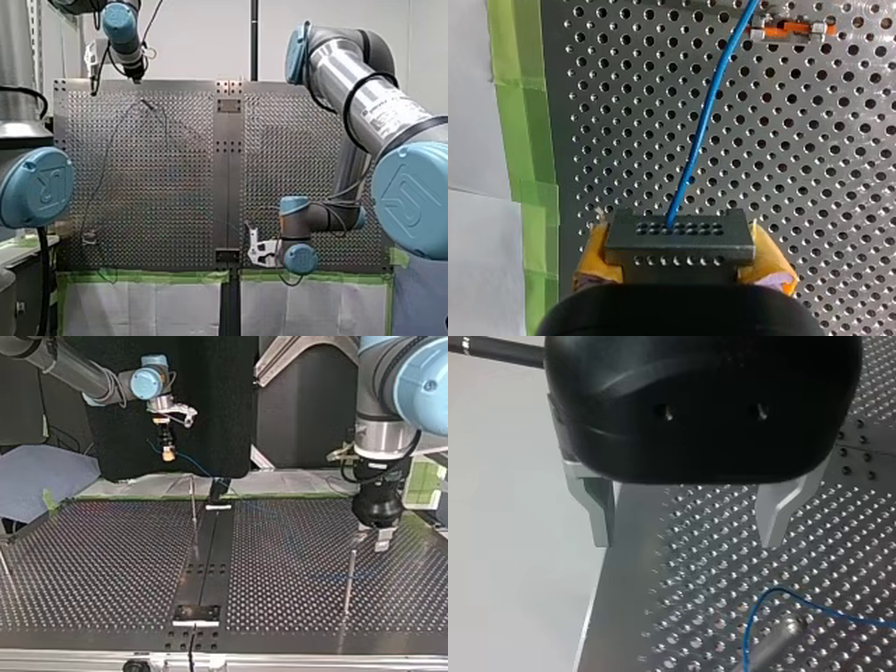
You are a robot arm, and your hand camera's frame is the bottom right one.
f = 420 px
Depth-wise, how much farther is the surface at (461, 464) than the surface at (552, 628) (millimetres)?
101mm
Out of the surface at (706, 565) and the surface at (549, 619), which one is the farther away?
The surface at (706, 565)
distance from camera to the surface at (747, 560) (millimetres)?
413mm
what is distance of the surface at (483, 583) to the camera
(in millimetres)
361mm
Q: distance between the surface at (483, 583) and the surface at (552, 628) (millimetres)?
75mm
